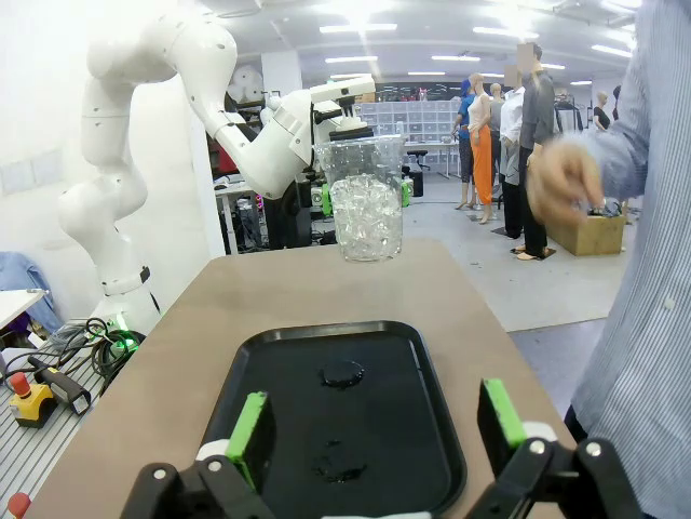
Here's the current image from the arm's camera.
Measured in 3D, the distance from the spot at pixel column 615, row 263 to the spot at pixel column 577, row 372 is 176.8 cm.
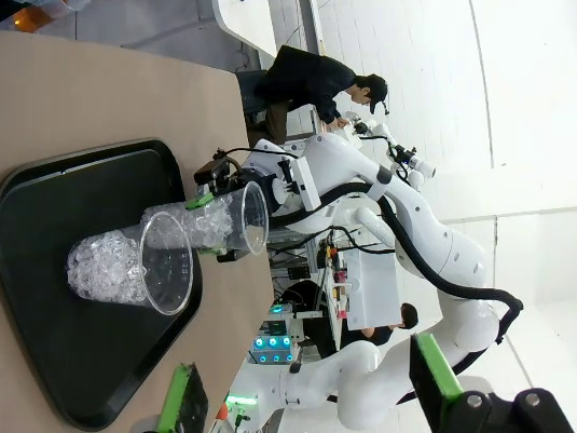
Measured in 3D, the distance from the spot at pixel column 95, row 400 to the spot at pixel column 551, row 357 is 395.0 cm.
